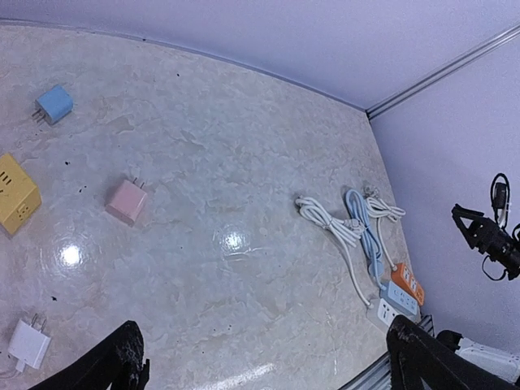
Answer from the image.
Measure the sideways offset of the pink plug from the jaws.
0.168 m to the left
From the tips of the fingers, how far is it to the yellow plug cube?
0.284 m
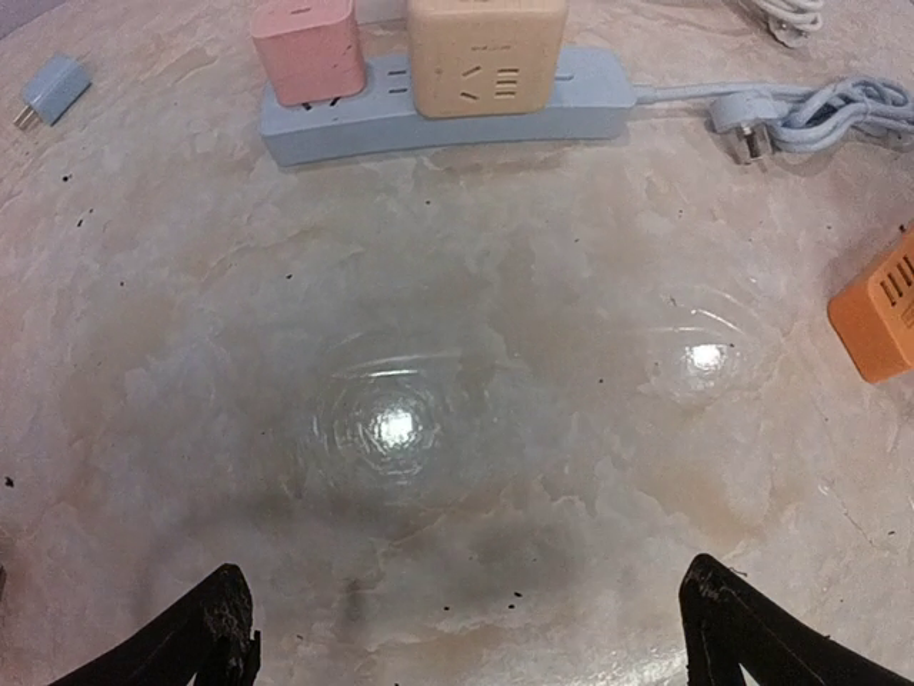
Measure the sideways offset of the power strip at pixel <591, 100> from the jaws.
0.059 m to the right
From the tips of the fingers, how far is it to the pink adapter?
0.194 m
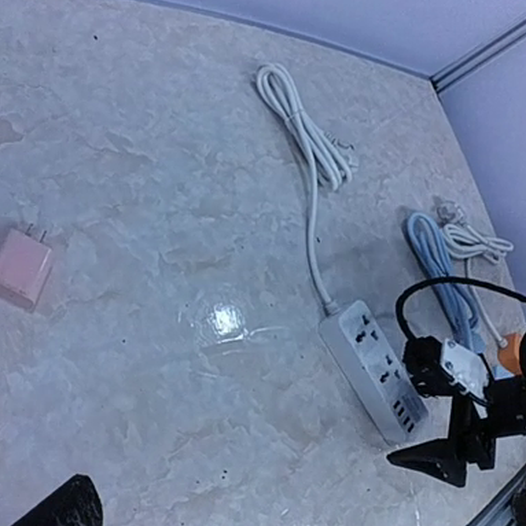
Measure the sideways offset of the pink plug from the jaws.
0.194 m to the left
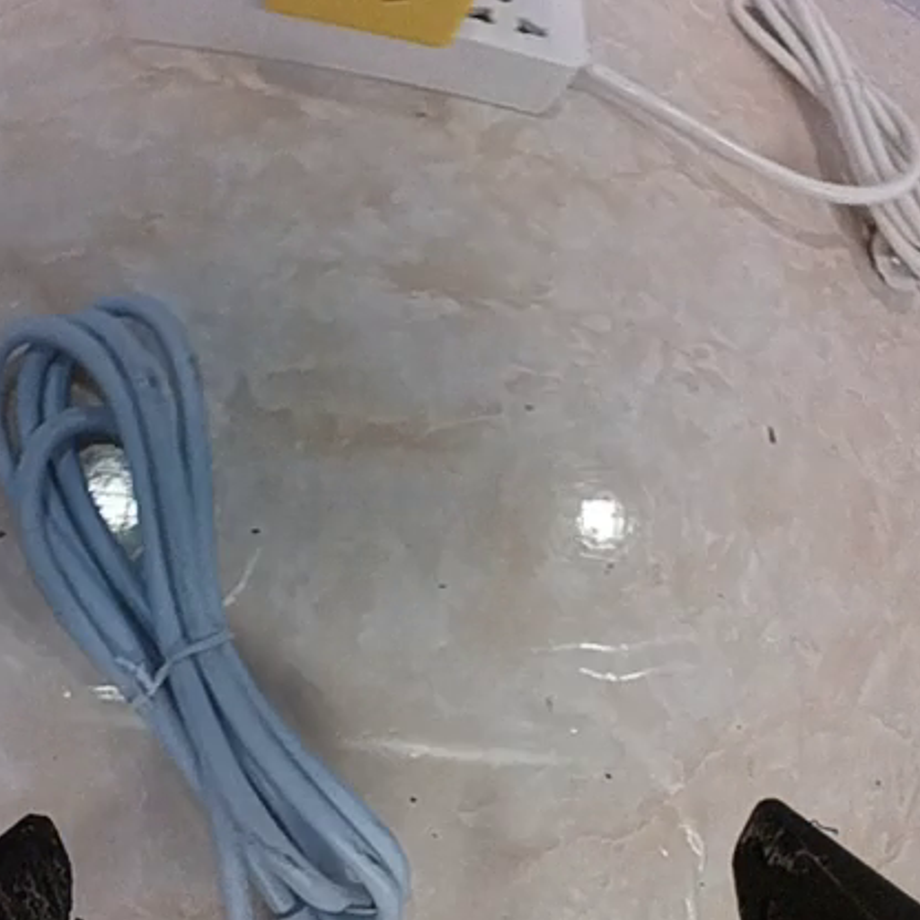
Measure the sideways offset of the white power strip at pixel <518, 51> from the jaws.
0.041 m to the right
